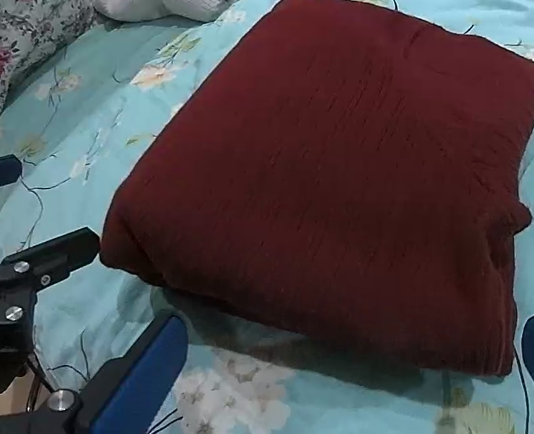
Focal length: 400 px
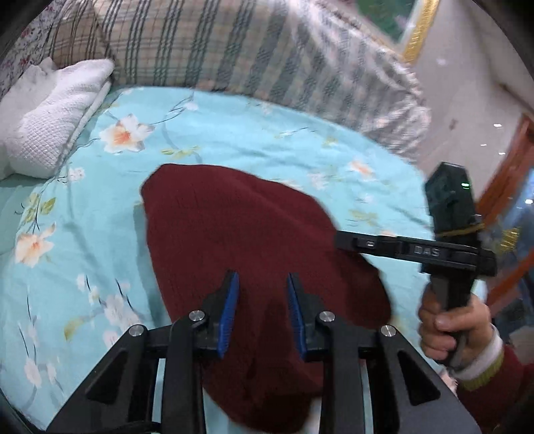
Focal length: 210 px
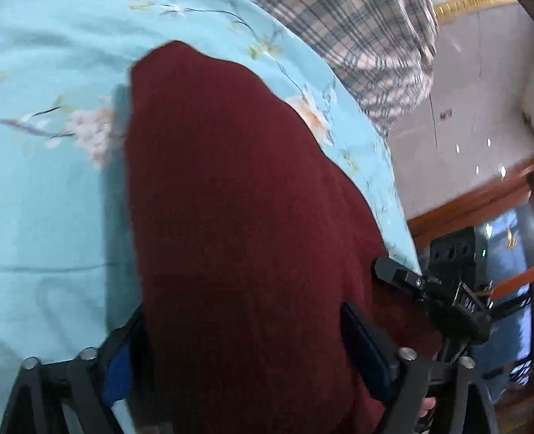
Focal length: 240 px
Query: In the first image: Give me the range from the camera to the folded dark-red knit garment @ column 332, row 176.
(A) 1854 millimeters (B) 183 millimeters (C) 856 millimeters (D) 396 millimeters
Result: (B)
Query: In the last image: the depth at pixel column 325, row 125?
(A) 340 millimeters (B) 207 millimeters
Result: (A)
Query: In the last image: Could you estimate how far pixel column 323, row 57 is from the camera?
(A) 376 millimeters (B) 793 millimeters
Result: (A)
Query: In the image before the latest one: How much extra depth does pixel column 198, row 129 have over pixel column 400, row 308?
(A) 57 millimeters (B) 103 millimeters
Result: (B)
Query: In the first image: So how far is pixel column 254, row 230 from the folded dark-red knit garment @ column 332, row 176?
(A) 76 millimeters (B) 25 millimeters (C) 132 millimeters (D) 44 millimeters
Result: (D)
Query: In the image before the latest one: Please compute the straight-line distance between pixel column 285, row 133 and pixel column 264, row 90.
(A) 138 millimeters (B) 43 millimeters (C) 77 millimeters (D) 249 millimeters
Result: (A)
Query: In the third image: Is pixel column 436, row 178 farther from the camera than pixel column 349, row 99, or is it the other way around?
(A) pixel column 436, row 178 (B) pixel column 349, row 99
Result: (A)
